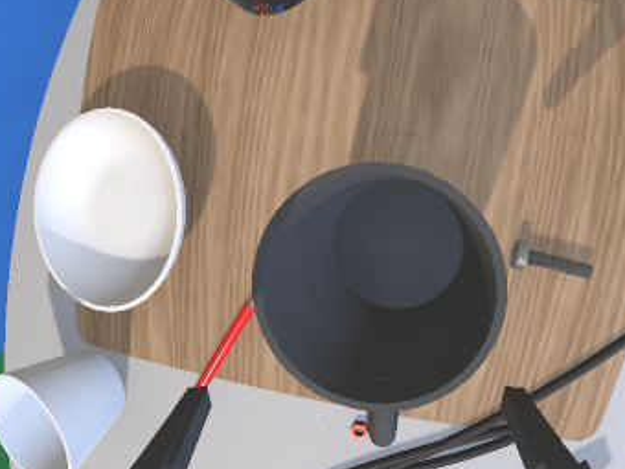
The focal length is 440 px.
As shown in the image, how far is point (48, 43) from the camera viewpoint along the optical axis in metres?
0.474

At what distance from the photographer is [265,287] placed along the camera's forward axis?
0.131 metres

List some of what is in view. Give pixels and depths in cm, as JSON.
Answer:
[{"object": "bowl", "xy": [109, 208], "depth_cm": 26.2}, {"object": "nut", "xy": [357, 433], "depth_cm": 24.1}, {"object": "mug", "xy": [379, 289], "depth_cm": 22.6}, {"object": "bolt", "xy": [545, 260], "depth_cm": 19.7}, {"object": "pen", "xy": [227, 343], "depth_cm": 24.8}]

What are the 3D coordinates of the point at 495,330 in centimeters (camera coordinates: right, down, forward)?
(5.1, 2.6, 11.2)

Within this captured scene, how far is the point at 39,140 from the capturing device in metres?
0.278

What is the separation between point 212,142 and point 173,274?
8.2cm

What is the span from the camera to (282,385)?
0.250 m

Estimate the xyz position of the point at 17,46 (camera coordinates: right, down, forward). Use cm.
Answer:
(-36.3, -24.5, 42.9)

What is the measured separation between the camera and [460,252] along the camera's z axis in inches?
8.41

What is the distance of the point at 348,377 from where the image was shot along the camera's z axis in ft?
0.453

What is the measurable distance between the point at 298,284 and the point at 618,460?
0.237m

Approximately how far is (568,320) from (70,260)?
0.997 ft

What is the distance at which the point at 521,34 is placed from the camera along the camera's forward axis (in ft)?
0.646

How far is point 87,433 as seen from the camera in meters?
0.227
